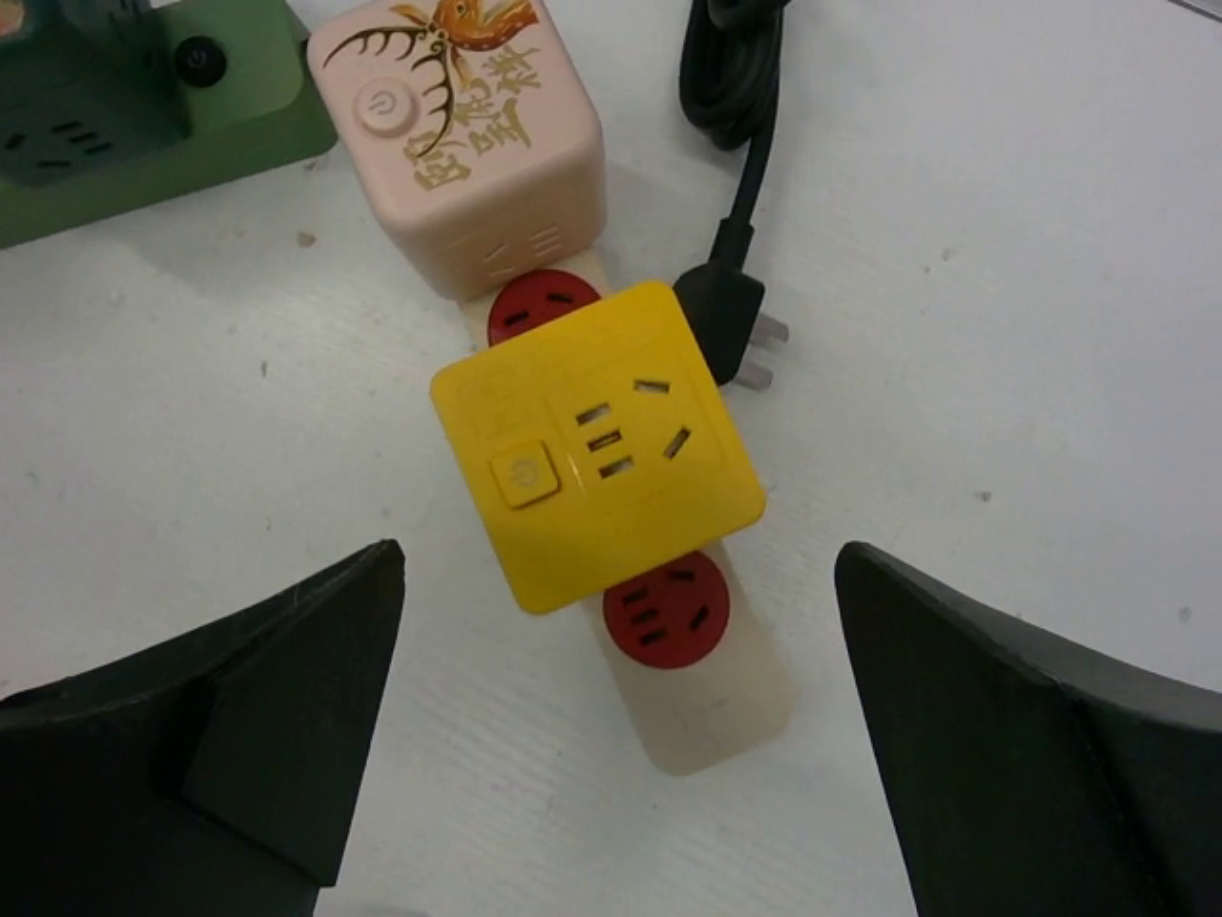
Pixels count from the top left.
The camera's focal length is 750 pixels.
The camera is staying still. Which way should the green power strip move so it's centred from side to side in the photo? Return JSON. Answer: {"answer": "right"}
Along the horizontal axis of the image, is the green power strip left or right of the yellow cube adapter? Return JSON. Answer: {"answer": "left"}
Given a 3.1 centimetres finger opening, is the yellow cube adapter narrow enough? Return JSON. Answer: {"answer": false}
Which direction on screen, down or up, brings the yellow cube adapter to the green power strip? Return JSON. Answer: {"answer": "up"}
